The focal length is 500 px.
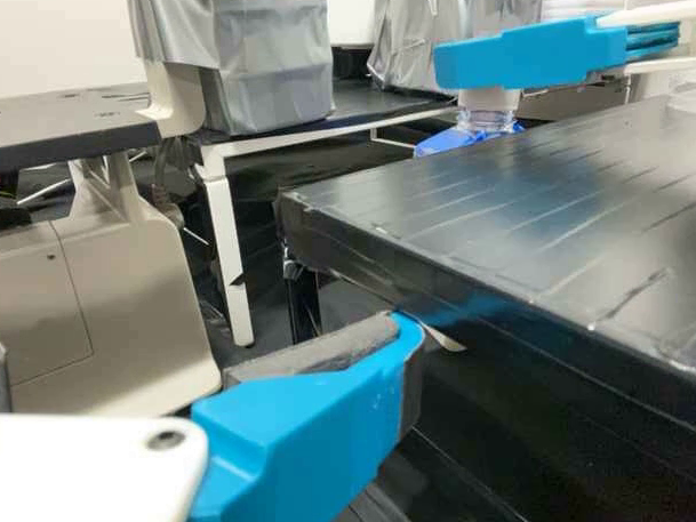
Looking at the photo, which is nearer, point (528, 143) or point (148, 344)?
point (528, 143)

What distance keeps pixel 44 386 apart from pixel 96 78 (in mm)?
638

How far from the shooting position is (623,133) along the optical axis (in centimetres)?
29.0

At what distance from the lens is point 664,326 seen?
114mm

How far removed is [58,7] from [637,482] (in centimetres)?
87.3

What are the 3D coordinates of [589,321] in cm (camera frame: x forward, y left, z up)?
(11.7, -5.6, -1.4)

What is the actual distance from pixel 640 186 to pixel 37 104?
0.336 meters

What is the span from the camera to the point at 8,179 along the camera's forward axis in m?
0.307

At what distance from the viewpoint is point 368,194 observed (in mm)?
208

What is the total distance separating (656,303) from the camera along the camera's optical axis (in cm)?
12.3

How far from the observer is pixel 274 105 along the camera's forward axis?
0.327 m

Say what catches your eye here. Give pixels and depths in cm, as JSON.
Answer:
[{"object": "bottle", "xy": [485, 122], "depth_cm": 32.3}]

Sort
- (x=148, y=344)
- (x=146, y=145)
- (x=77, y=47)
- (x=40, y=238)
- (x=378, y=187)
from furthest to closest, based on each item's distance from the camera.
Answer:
(x=77, y=47)
(x=148, y=344)
(x=40, y=238)
(x=146, y=145)
(x=378, y=187)

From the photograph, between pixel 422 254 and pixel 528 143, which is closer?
pixel 422 254

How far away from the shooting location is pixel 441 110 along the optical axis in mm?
420

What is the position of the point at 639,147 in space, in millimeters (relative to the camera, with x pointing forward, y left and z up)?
(259, -150, 58)

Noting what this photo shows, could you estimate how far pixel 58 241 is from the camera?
270 millimetres

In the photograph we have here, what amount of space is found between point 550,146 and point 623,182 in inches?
2.59
